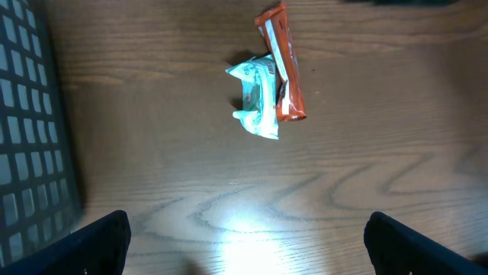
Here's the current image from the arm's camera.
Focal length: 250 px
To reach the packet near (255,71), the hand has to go right.
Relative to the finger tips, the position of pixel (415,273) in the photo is lower.
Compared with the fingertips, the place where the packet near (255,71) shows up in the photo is higher.
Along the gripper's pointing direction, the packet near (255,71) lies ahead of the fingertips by 27 cm.
